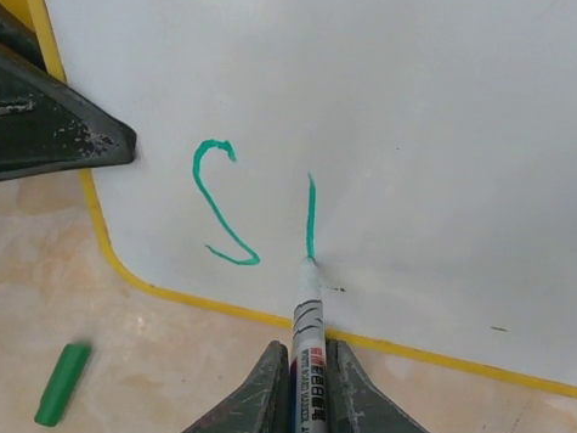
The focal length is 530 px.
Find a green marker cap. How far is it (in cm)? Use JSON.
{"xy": [74, 355], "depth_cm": 26.5}
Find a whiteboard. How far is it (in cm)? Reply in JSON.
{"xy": [564, 141], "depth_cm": 15.3}
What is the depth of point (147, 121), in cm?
18.7
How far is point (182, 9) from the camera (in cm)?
15.7
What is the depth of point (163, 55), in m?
0.169
